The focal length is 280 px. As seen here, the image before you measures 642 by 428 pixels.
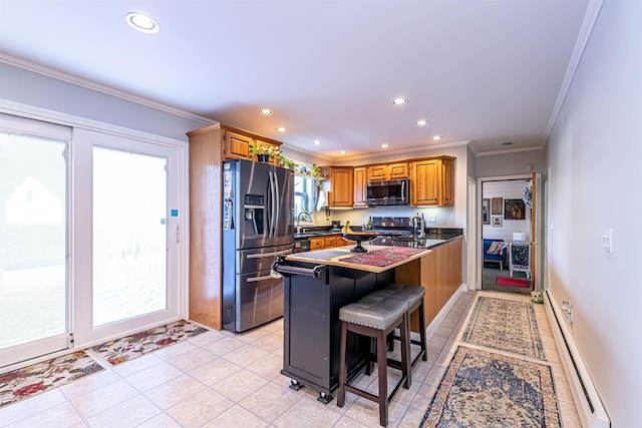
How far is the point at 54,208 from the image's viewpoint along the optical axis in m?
2.59

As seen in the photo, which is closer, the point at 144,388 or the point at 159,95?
the point at 144,388

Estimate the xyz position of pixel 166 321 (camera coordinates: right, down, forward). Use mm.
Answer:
(-1829, 1267, 3350)

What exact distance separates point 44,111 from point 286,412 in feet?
10.2

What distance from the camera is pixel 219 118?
12.1 feet

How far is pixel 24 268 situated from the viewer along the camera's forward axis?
2.43 metres

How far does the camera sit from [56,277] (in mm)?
2600

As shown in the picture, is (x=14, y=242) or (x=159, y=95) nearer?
(x=14, y=242)

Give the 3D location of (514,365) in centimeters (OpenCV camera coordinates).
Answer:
(164, 129, 241)

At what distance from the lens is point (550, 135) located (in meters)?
4.05

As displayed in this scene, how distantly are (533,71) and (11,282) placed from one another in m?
4.76

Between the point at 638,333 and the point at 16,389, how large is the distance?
145 inches

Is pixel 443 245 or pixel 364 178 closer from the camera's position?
pixel 443 245

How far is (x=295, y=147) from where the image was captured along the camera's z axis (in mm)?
5141

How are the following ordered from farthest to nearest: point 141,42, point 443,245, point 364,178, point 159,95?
point 364,178 → point 443,245 → point 159,95 → point 141,42

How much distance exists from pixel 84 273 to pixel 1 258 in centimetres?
57

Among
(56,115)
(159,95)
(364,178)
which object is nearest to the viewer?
(56,115)

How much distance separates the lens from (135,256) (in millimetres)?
3139

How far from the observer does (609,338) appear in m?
1.49

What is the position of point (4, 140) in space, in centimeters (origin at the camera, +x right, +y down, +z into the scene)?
(-259, -60, 232)

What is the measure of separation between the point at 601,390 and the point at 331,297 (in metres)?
1.61

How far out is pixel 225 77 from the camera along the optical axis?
2576mm

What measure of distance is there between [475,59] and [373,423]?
2712 mm
